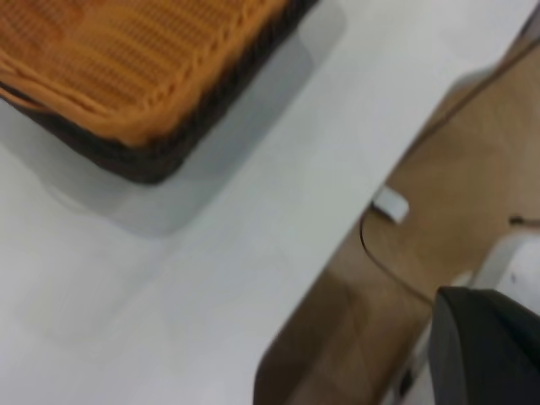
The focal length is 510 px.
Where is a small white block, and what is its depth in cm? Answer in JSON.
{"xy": [391, 205], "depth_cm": 142.2}
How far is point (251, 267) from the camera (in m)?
0.40
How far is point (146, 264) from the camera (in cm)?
39.2
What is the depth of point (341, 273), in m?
1.34
